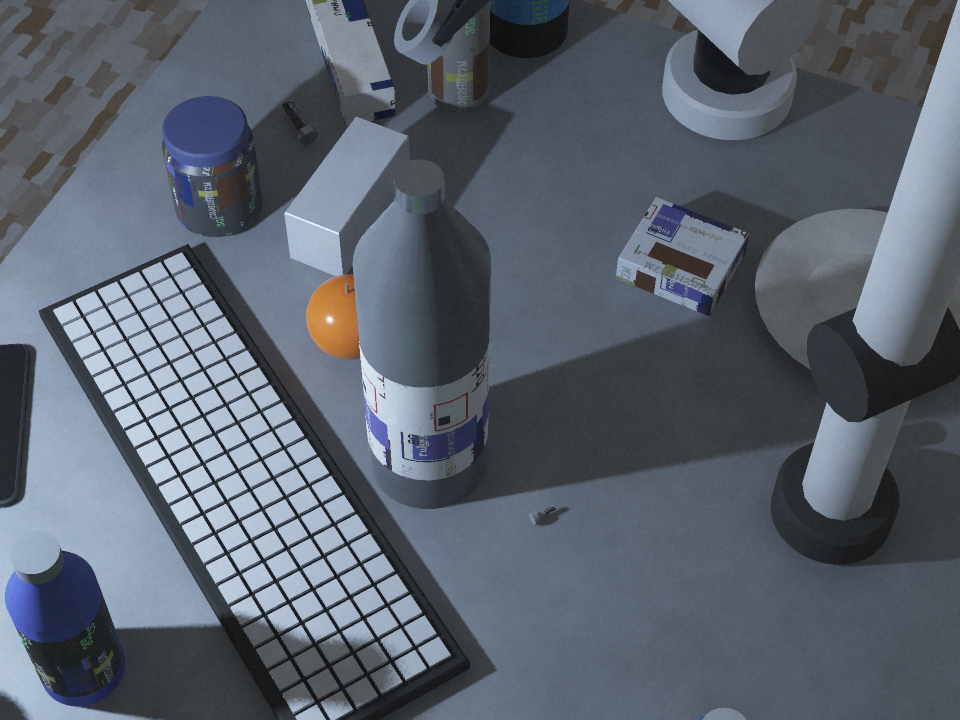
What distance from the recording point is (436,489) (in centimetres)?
122.1

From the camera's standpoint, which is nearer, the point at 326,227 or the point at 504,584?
the point at 504,584

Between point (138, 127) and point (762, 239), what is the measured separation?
21.26 inches

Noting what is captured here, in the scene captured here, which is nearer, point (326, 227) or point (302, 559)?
point (302, 559)

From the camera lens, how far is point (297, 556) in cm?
119.9

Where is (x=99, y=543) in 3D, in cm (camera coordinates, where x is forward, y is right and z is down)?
(122.4, -27.4, 13.2)

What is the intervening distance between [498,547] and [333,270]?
0.28 m

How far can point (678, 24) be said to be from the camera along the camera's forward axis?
2492 mm

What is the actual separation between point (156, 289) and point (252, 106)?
224 mm

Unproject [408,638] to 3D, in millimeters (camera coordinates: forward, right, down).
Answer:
(1165, -49, 191)

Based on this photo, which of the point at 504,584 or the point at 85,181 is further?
the point at 85,181

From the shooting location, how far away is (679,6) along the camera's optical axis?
1.41 m

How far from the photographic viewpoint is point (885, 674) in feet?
3.83

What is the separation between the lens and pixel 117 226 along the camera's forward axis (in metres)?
1.40

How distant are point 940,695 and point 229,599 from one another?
0.49 metres

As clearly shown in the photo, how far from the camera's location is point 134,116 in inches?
57.92

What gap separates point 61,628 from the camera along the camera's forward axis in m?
1.06
